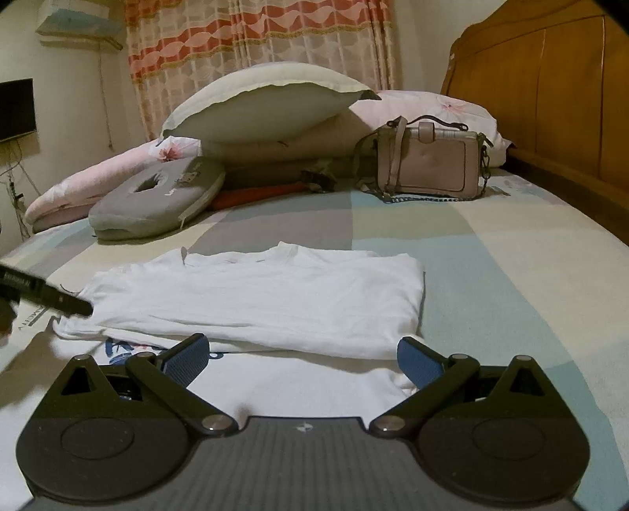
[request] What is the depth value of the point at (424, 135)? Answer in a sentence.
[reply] Seen from the camera, the point at (424, 135) lies at a depth of 18.4 in.
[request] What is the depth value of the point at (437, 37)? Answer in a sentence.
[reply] Seen from the camera, the point at (437, 37) lies at a depth of 60.1 in.
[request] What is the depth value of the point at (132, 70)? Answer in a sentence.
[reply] Seen from the camera, the point at (132, 70) lies at a depth of 75.6 in.
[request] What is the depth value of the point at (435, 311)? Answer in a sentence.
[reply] Seen from the camera, the point at (435, 311) lies at a depth of 8.9 in.
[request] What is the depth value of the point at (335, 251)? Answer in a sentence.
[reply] Seen from the camera, the point at (335, 251) lies at a depth of 13.0 in.
